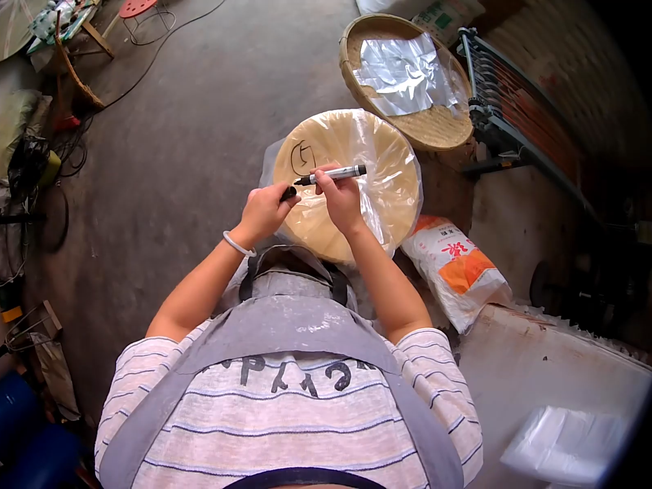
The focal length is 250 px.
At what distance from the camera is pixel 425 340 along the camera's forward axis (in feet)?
1.024

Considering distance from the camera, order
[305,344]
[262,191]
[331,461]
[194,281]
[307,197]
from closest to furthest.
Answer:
[331,461]
[305,344]
[194,281]
[262,191]
[307,197]

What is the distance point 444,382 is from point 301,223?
1.400 ft

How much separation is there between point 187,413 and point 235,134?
52.49 inches

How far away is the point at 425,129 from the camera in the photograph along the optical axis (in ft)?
3.458

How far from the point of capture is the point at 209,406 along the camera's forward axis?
6.27 inches

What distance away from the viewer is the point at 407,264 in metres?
1.543

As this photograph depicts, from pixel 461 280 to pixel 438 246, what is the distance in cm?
22.3

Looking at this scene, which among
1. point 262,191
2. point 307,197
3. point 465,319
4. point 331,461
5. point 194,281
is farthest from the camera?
point 465,319

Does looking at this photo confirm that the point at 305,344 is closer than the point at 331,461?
No

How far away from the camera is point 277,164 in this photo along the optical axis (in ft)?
1.788

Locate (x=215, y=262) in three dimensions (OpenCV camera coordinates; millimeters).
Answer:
(-172, 28, 365)

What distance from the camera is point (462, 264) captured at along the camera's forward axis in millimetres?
999

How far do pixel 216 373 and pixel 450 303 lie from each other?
1.077m

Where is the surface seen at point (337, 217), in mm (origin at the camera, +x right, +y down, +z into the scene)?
(18, -43, 398)

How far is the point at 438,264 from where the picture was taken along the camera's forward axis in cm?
110.9

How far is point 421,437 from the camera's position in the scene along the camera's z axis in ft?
0.510

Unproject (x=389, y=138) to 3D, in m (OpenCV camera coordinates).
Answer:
(0.163, -0.259, 0.570)

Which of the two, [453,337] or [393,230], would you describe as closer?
[393,230]

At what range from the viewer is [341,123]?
1.792ft

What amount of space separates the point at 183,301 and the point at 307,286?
22.3 centimetres

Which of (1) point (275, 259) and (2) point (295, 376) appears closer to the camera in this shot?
(2) point (295, 376)

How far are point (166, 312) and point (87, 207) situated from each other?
4.884ft
